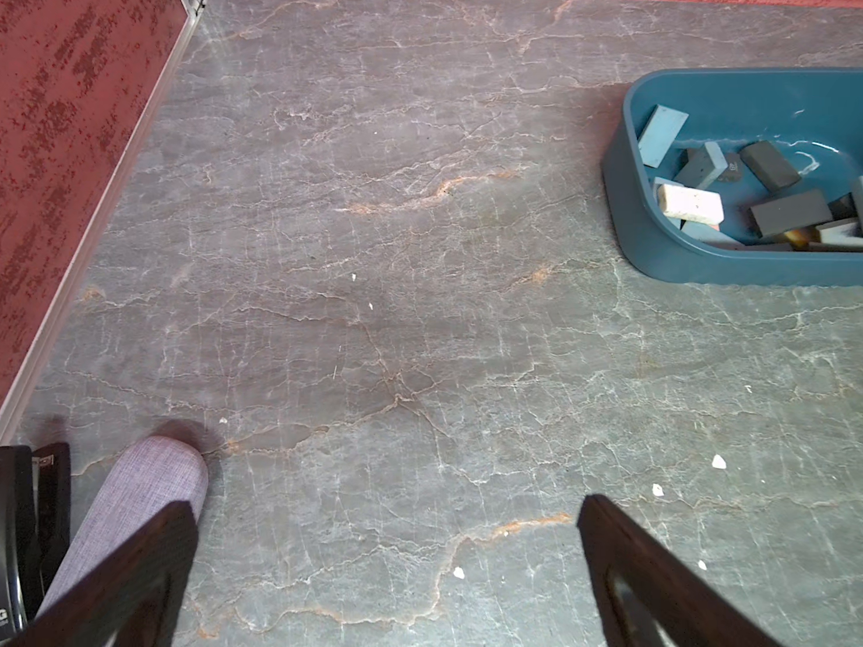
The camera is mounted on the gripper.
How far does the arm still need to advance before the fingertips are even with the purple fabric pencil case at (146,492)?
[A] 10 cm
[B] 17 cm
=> A
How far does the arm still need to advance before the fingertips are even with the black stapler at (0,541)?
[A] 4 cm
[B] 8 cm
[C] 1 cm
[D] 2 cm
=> B
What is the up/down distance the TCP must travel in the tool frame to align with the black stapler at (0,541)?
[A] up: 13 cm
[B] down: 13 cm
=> B
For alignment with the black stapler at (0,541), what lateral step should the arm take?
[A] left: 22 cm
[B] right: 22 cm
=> A
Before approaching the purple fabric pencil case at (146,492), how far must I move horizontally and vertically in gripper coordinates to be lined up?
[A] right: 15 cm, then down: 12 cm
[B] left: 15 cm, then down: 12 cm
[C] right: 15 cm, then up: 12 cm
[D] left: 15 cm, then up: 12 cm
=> B
